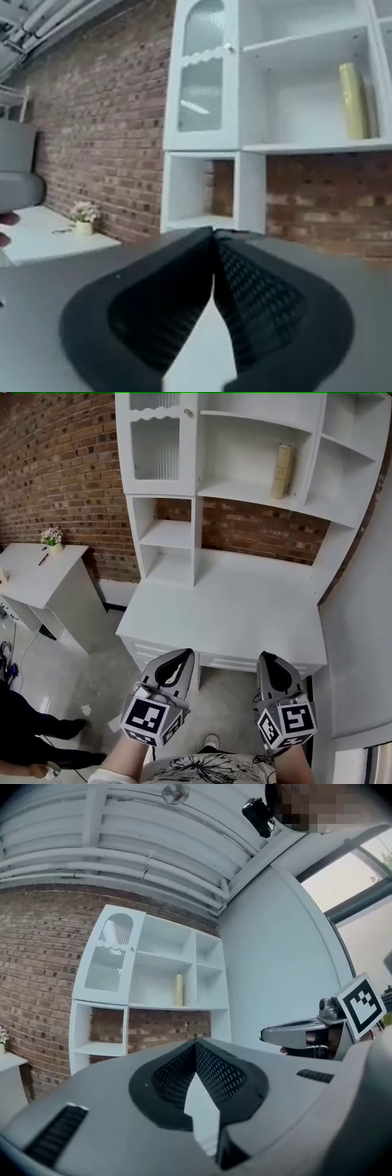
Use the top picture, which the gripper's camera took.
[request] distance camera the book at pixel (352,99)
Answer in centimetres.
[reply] 53.8cm.
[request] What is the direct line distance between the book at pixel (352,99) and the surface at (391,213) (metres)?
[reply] 0.458m.
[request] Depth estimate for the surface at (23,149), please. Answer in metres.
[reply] 2.193m.
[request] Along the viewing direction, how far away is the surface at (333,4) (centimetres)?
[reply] 64.0cm.
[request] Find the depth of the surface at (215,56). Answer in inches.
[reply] 27.5in.
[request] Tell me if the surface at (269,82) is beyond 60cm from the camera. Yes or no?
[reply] Yes.
